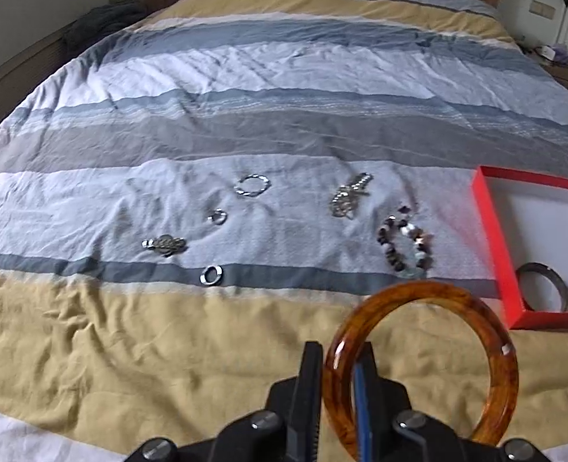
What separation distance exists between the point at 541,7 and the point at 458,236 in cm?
202.8

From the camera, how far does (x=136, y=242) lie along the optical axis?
37.7cm

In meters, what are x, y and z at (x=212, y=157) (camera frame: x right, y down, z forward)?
(-0.101, -0.103, 0.480)

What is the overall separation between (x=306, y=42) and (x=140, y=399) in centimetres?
93.1

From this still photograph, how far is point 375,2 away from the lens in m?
1.18

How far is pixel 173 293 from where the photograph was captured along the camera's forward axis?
32.9 cm

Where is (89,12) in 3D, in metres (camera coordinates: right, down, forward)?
(-1.151, -1.238, 1.499)

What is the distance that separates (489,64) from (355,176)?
794 mm

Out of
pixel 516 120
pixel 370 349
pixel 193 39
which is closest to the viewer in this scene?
pixel 370 349

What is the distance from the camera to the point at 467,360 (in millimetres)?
256

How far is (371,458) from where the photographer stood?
64 millimetres

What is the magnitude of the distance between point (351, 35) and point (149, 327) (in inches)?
38.95

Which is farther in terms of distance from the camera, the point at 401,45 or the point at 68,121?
the point at 401,45

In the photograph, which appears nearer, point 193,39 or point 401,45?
point 401,45

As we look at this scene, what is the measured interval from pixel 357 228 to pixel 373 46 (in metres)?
0.73

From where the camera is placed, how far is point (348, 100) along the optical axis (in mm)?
605

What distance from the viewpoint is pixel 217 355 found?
278 mm

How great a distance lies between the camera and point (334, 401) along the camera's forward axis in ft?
0.34

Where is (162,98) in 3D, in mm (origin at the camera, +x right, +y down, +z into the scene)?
(-253, -270, 657)

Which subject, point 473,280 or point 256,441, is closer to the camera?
point 256,441

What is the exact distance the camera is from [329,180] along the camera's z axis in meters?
0.43

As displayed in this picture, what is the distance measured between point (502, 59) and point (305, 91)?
78.3 cm

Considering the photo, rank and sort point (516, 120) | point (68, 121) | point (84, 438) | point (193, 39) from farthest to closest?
point (193, 39) → point (68, 121) → point (516, 120) → point (84, 438)
